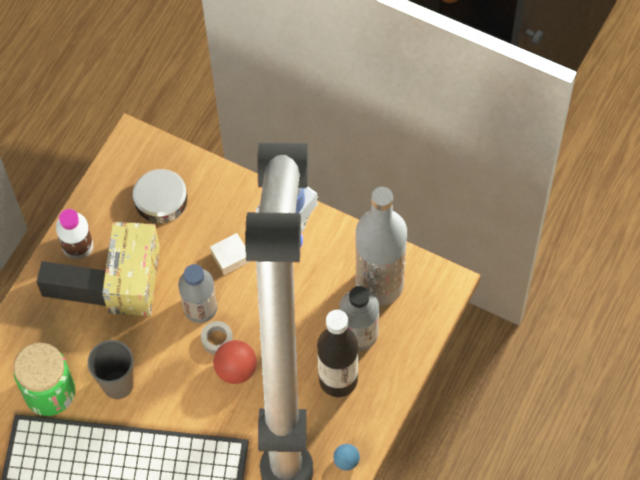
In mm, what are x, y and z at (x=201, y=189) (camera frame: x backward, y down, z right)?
(-2868, -81, -191)

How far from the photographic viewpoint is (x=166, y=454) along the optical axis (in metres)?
2.66

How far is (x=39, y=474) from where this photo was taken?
104.19 inches

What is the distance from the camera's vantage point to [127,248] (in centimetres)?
273.8

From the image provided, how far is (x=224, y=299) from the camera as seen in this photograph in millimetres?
2783

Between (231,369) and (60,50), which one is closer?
(231,369)

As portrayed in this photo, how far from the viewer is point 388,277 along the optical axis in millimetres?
2682

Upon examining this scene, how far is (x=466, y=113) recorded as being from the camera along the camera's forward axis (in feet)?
9.74

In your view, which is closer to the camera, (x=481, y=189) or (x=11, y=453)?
(x=11, y=453)

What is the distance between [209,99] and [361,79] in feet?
2.79

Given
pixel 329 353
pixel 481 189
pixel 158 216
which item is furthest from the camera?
pixel 481 189

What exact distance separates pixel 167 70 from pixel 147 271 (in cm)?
122.6

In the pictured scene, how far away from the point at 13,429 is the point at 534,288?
1.32m

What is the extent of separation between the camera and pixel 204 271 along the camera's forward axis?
269.4 cm

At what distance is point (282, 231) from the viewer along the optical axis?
2150 mm

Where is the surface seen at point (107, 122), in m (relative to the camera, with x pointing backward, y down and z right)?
(-3.817, -0.252, -0.456)

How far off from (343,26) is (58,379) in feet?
2.51

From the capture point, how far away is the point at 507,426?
11.490ft

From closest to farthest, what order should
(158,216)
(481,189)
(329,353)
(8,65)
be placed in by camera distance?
(329,353), (158,216), (481,189), (8,65)

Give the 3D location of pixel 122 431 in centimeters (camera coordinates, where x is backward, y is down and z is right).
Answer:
(-267.3, 28.8, -29.7)

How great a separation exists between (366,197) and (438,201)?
18.8cm

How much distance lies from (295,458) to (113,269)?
0.42 m

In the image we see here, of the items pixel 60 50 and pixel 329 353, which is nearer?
pixel 329 353
